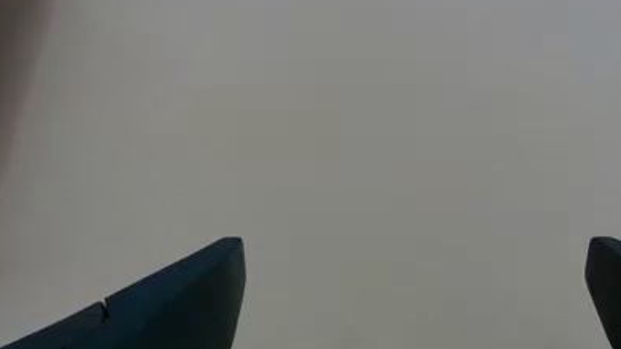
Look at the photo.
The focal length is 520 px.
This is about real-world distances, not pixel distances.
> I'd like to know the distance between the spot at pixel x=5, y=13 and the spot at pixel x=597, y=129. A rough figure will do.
318 mm
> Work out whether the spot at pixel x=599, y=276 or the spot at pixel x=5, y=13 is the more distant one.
The spot at pixel x=5, y=13
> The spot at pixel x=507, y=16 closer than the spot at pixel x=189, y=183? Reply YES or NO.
NO
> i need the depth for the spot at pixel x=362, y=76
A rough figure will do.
268 mm
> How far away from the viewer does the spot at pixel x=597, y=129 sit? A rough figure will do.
252 mm
